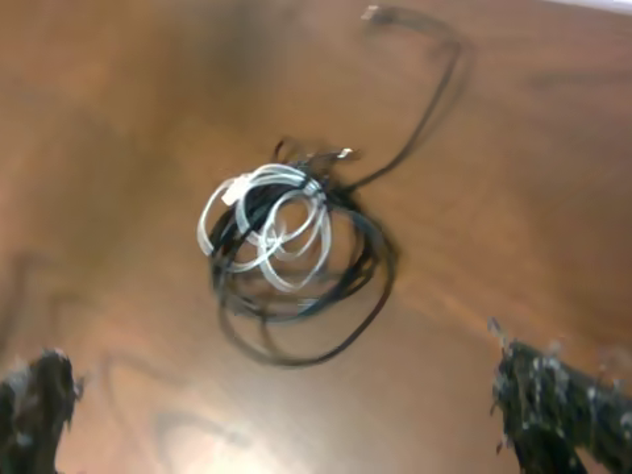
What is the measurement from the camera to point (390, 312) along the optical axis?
379 millimetres

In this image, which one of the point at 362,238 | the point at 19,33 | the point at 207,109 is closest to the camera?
the point at 362,238

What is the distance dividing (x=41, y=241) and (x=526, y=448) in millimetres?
578

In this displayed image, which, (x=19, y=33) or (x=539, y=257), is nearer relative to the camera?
(x=539, y=257)

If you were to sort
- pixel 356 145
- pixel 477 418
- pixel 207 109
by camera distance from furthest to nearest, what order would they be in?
pixel 207 109 > pixel 356 145 > pixel 477 418

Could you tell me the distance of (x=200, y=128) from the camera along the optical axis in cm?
51.2

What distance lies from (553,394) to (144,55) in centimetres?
65.6

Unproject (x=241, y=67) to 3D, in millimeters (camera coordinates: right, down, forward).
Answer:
(-95, -214, 532)

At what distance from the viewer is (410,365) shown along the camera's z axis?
360mm

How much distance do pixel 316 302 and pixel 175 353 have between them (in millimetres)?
151

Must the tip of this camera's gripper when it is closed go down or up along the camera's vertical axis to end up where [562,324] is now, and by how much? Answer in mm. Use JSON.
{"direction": "down", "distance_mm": 33}

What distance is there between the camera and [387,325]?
0.376 metres

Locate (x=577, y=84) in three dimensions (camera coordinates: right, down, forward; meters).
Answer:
(0.239, -0.140, 0.415)

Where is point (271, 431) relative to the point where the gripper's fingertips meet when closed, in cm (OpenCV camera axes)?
(-2.8, 13.3, 27.2)

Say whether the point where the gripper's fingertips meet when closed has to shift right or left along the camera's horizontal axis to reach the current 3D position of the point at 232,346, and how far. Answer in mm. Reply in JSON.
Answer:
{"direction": "left", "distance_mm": 70}

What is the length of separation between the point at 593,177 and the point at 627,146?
3.8 centimetres

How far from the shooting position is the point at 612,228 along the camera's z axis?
0.363 m

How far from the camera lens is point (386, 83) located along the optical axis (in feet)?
1.537

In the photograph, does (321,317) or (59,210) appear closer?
(321,317)

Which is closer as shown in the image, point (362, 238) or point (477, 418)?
point (477, 418)

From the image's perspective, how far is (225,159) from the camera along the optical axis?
0.484 m

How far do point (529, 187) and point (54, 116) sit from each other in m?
0.624

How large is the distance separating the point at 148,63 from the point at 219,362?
0.435 m

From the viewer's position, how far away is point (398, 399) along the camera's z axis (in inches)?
13.88

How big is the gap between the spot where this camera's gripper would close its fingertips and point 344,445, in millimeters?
290

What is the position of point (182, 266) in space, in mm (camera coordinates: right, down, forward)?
(-144, 32, 447)

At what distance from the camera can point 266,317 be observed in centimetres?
40.4
